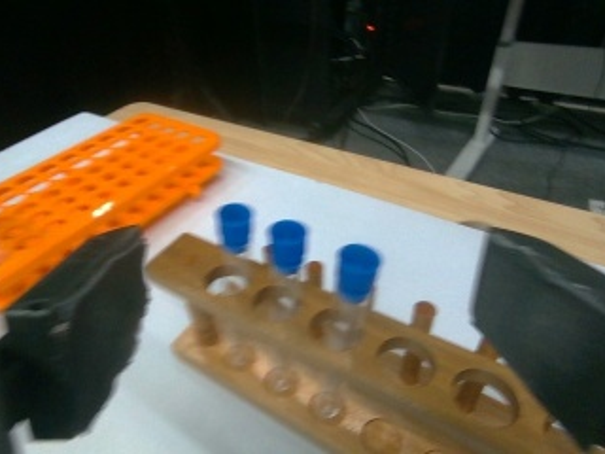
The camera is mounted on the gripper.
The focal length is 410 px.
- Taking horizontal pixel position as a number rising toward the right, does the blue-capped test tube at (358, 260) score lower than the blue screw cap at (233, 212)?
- no
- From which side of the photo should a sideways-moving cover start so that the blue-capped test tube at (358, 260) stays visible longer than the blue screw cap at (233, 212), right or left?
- left
